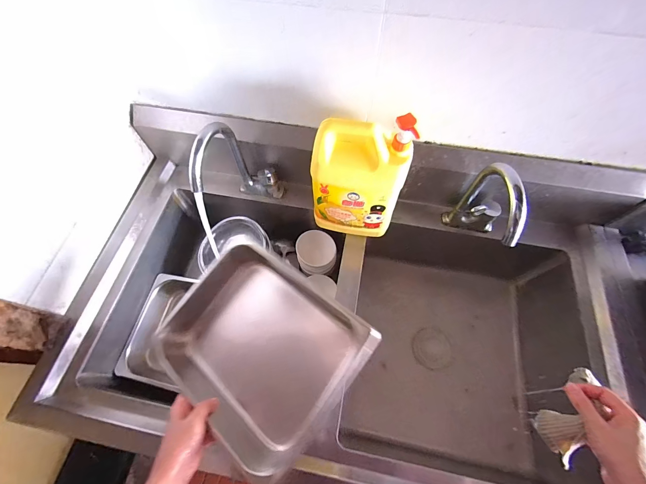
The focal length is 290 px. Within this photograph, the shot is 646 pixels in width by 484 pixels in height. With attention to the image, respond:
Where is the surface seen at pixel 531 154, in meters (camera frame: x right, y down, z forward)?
(0.456, -0.191, 0.641)

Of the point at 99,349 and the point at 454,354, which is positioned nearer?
the point at 99,349

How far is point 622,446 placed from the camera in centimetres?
33.5

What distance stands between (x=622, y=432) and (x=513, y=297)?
555mm

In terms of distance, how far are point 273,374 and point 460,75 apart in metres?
0.667

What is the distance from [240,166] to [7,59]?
42.1 cm

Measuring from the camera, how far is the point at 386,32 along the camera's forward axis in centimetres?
48.4

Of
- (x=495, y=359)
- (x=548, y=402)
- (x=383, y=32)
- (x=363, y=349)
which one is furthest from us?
(x=495, y=359)

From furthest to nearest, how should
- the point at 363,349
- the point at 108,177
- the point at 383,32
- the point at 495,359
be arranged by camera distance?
the point at 495,359
the point at 108,177
the point at 383,32
the point at 363,349

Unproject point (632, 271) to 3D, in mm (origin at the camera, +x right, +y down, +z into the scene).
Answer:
(700, 68, 661)

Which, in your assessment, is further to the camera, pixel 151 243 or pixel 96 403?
pixel 151 243

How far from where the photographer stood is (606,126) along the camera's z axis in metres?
0.553

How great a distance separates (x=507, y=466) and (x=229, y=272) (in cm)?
79.8

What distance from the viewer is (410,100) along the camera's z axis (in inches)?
22.98

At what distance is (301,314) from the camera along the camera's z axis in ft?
1.930

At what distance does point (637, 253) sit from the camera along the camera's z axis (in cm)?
68.4

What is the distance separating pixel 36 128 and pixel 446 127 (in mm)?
825

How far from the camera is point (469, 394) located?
788mm

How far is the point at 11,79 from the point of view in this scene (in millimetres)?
517

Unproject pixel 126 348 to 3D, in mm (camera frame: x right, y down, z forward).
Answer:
(-484, 263, 722)

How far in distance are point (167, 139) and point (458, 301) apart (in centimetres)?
95.6

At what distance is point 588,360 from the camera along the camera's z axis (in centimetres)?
60.5

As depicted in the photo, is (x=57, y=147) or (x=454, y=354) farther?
(x=454, y=354)
